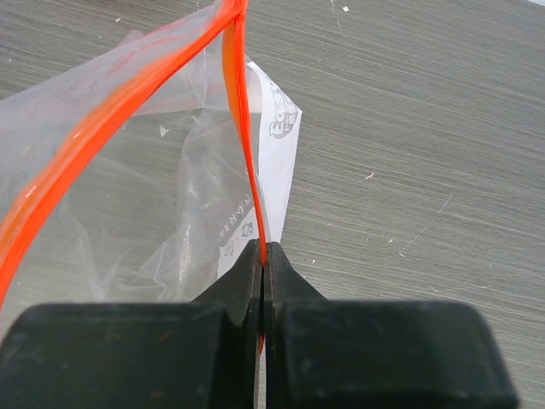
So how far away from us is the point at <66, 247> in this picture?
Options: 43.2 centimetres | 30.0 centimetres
30.0 centimetres
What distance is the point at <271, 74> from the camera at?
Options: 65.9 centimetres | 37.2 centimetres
37.2 centimetres
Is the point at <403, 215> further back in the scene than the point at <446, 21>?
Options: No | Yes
No
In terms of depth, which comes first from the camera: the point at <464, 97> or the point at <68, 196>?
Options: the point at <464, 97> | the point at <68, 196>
the point at <68, 196>
